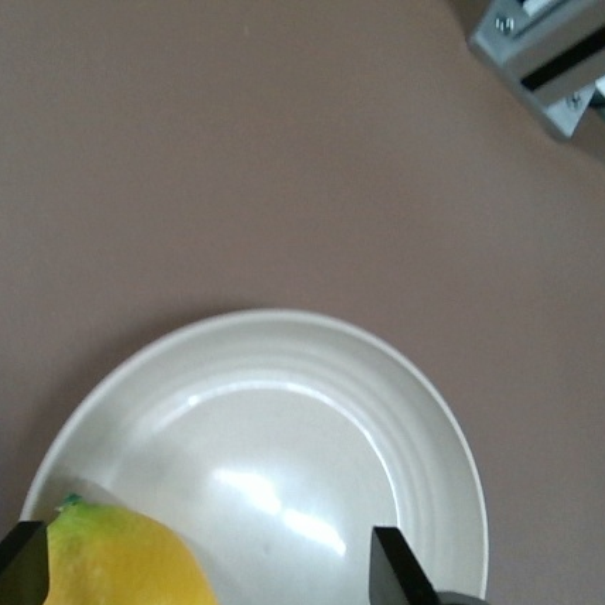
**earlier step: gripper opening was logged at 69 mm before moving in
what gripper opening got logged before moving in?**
the gripper opening was logged at 69 mm.

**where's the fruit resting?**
it's on the plate, towards the left side.

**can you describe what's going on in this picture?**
a yellow fruit with a greenish top sits on a pale round plate, with dark gripper fingers at the bottom edge. the plate is on a plain brownish surface, and part of a grey metal piece with screws shows in the top right corner.

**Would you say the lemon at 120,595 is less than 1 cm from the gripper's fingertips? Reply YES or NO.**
NO

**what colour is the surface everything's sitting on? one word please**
brown

